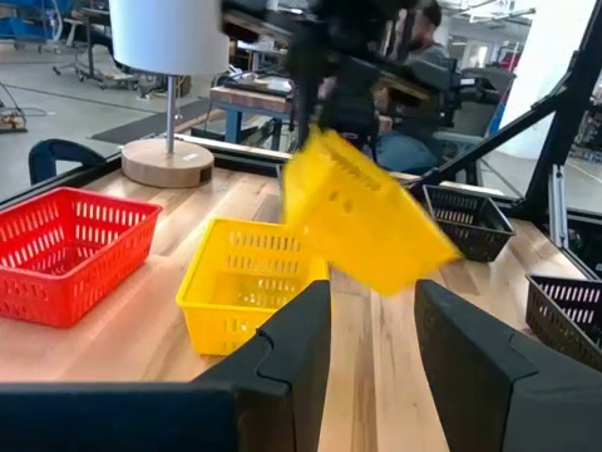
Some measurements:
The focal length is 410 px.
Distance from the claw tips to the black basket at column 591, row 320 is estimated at 17.2 inches.
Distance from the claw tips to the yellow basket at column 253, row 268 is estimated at 12.8 inches.
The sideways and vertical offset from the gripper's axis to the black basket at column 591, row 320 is 10.5 inches to the right and 7.5 inches down.
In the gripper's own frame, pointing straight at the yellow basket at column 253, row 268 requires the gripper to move down.
